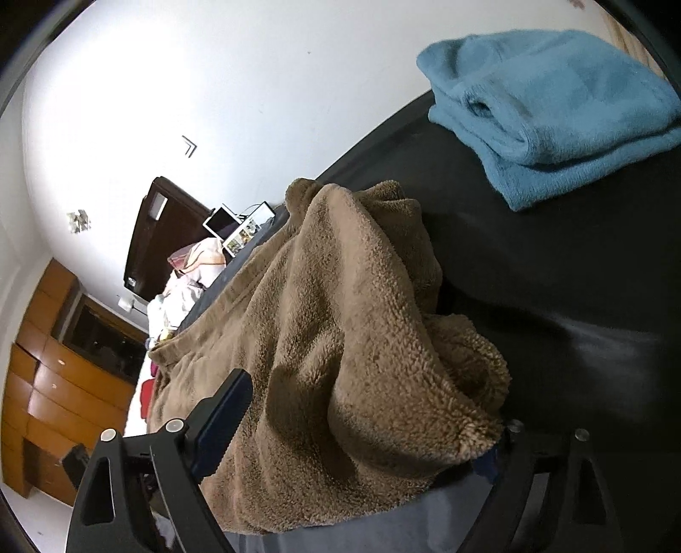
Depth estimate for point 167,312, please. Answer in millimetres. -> 1393 mm
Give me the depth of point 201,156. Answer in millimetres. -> 880 mm
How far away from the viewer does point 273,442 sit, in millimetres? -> 93 mm
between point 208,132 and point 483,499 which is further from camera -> point 208,132
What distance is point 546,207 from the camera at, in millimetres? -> 115 mm
